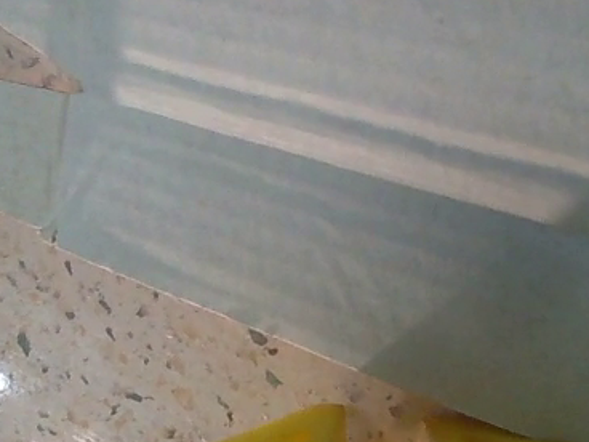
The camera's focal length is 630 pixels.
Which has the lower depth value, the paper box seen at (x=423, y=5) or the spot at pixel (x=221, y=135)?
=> the paper box seen at (x=423, y=5)
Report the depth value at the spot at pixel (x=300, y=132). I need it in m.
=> 0.085 metres
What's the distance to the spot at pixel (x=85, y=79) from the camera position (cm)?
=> 10.3 centimetres
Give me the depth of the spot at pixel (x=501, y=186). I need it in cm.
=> 7.2 centimetres
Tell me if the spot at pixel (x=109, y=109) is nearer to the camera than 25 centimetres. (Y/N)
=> Y
